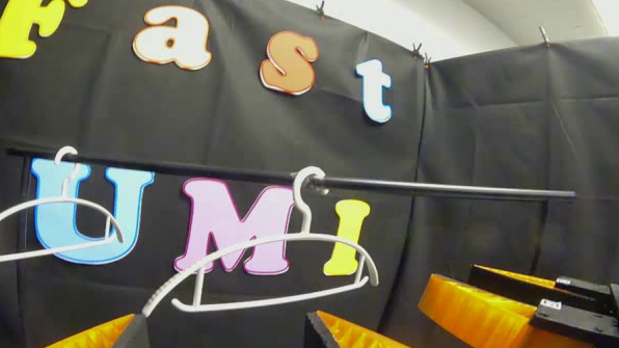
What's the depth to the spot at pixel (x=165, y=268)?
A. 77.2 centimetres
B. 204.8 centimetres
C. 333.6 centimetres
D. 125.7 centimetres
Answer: A
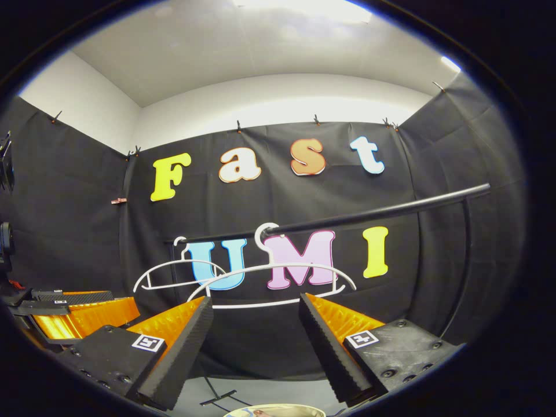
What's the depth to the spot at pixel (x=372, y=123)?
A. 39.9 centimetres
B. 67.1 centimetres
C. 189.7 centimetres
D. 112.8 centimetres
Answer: D
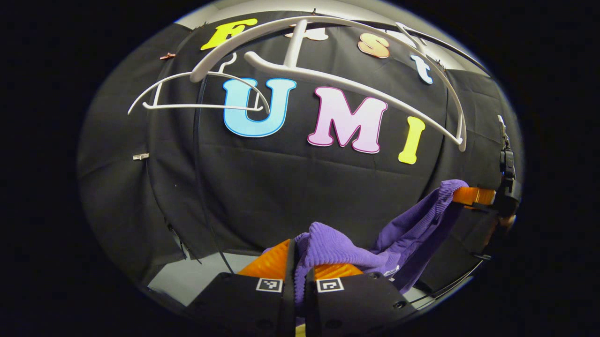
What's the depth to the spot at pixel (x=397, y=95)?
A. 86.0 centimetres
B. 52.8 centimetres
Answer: B
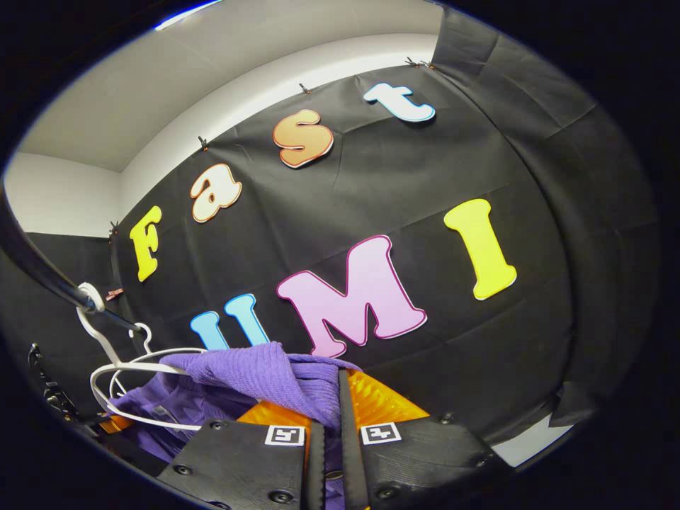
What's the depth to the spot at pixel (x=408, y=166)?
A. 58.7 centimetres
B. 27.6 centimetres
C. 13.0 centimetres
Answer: A
